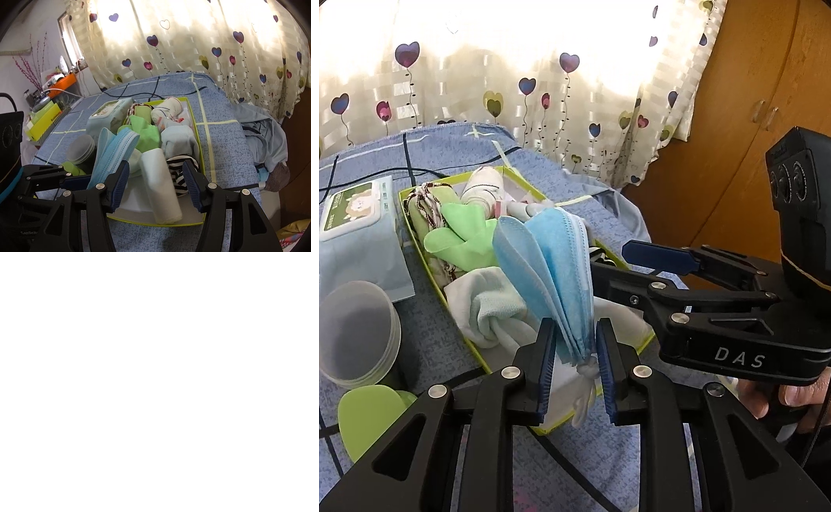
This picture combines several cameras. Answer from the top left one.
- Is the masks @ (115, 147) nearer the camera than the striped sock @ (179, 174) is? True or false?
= true
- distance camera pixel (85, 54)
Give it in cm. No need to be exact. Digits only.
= 47
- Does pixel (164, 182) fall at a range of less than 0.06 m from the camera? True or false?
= false
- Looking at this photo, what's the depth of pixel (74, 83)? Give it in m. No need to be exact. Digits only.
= 0.69
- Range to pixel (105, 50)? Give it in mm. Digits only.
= 476
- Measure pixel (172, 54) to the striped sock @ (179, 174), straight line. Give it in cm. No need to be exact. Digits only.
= 52
